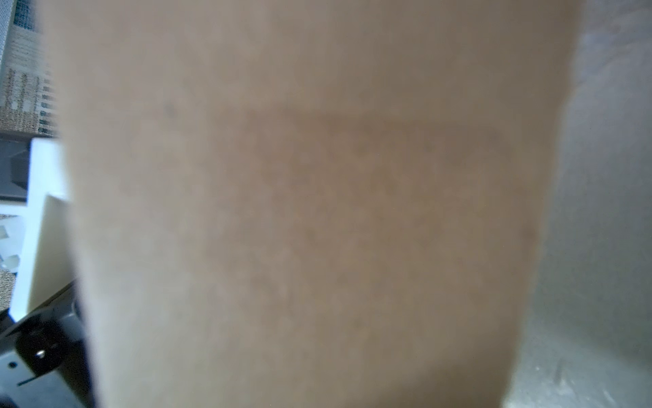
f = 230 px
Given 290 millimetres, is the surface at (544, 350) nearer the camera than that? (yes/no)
Yes.
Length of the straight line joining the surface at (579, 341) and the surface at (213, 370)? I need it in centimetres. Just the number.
15.8
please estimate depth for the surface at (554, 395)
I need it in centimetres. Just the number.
11.3
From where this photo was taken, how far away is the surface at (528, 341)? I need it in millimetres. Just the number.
121
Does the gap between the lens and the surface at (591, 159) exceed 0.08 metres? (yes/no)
Yes.
